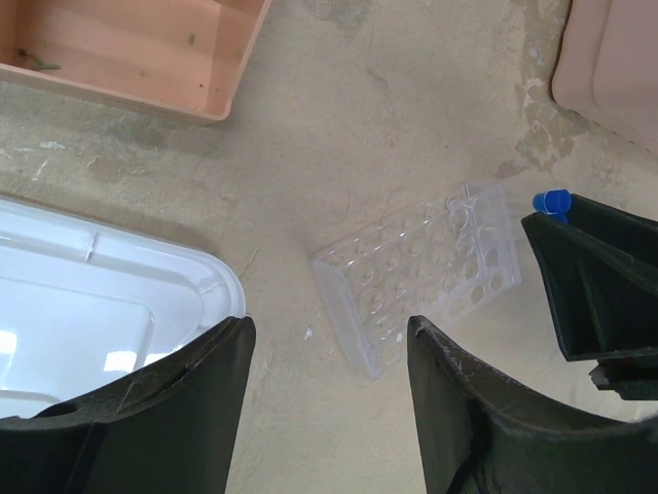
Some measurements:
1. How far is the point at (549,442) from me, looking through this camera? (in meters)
Somewhere near 0.044 meters.
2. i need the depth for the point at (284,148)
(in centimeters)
I'd estimate 25.0 centimeters.
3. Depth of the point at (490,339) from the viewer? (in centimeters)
Depth: 35.7 centimeters.
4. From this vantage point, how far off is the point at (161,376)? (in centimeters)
Close to 9.1 centimeters.
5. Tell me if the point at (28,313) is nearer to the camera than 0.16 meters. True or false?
False
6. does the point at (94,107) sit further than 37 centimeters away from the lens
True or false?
False
